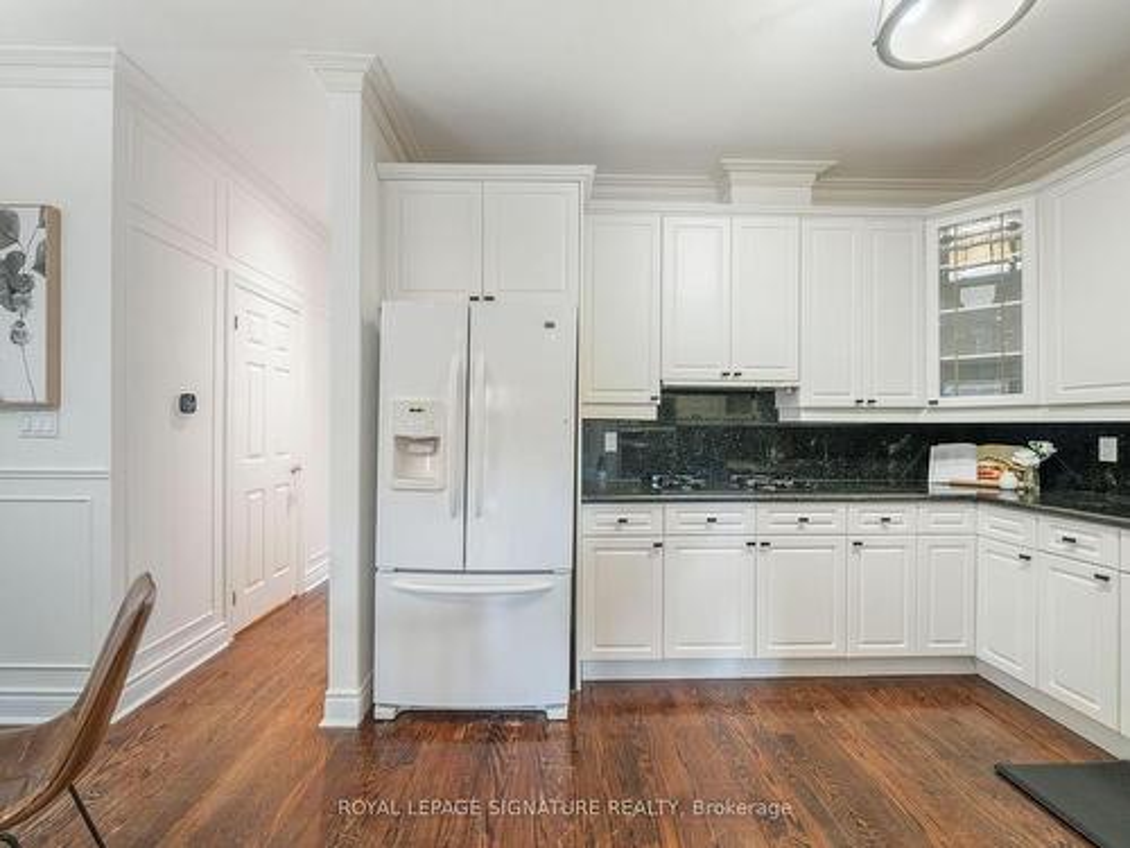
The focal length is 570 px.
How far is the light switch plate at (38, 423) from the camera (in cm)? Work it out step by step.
Endpoints: (17, 425), (59, 425)
Real span: about 17.0 cm
Span in the image = 59 - 17 = 42 px
Distance from the camera = focal length * real span / span in the image = 570 * 17.0 / 42 = 230.7 cm
